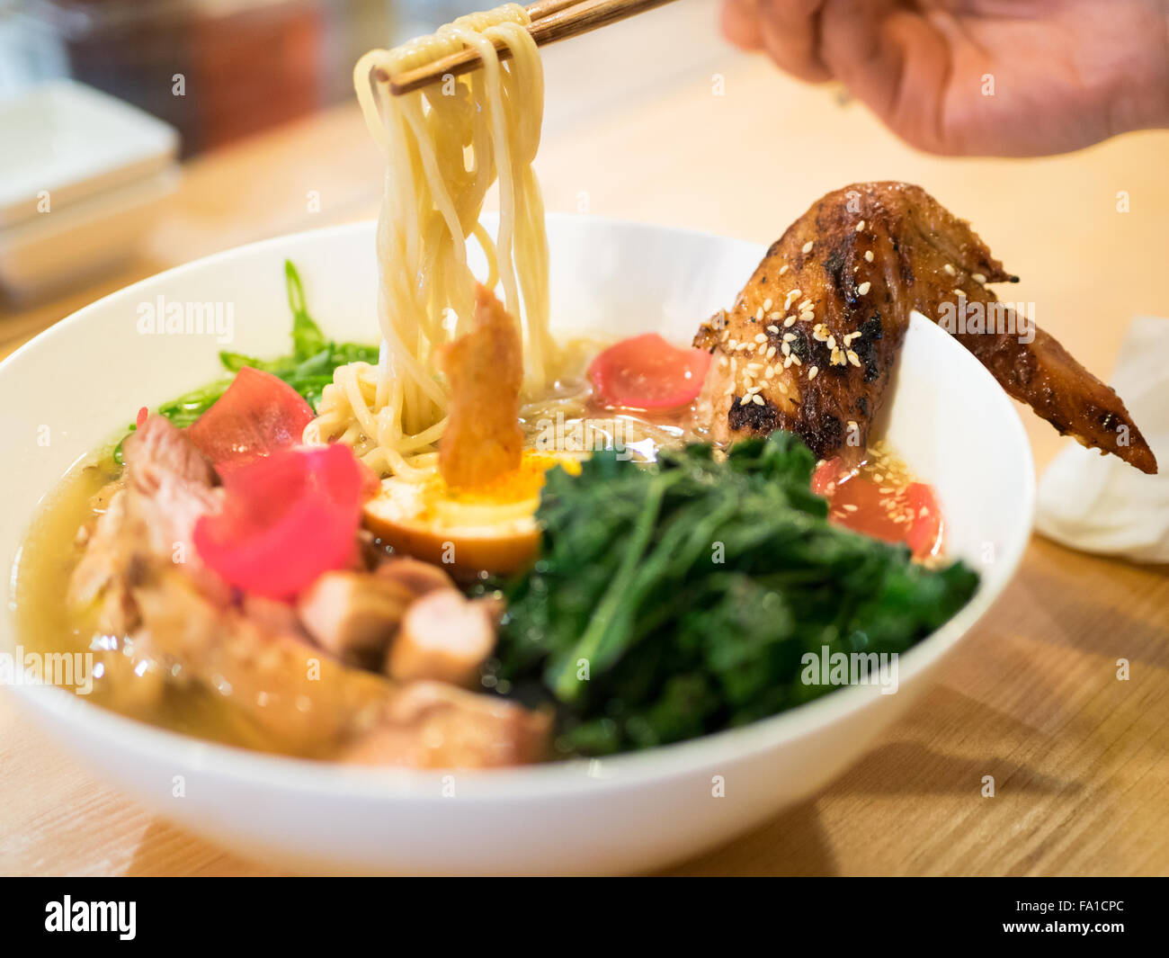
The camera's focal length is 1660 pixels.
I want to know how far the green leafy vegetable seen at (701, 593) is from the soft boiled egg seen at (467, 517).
approx. 6.8 centimeters
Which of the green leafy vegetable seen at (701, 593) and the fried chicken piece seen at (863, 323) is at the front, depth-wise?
the green leafy vegetable
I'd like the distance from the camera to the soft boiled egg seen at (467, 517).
approx. 33.7 centimeters
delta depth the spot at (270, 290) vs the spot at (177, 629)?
approx. 12.6 centimeters
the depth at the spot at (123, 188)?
approx. 51.5 centimeters
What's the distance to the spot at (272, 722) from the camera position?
approx. 29.2 centimeters
